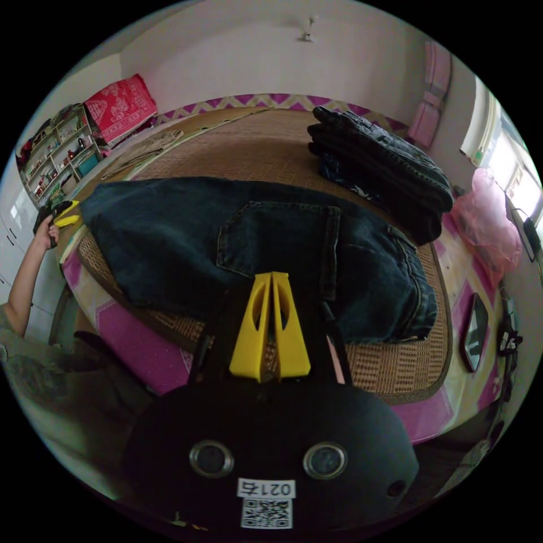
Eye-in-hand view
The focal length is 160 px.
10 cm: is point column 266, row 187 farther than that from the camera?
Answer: yes
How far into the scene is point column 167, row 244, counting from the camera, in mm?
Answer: ~230 mm
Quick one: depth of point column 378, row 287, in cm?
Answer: ~16.2 cm
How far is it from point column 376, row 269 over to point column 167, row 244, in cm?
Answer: ~30.6 cm
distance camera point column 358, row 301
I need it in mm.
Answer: ~163 mm
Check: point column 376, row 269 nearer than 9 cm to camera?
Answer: no
